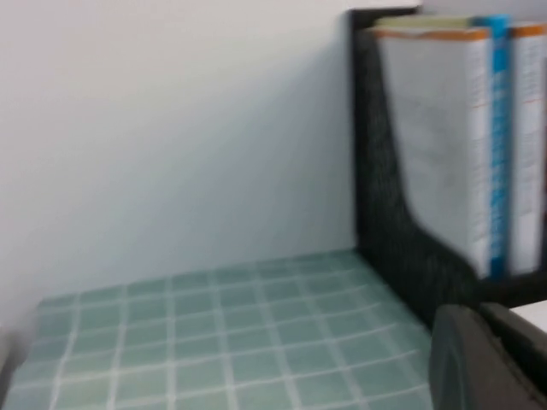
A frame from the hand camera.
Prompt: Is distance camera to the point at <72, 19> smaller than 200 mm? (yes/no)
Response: no

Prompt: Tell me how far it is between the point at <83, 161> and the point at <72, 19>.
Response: 138 mm

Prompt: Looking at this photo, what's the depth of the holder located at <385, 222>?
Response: 544 mm

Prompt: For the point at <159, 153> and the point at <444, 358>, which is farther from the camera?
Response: the point at <159, 153>

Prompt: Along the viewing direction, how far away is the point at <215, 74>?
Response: 542 mm

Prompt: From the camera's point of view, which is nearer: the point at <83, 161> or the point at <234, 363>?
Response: the point at <234, 363>

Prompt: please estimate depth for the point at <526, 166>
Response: 372 mm

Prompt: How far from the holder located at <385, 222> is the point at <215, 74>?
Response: 234 mm

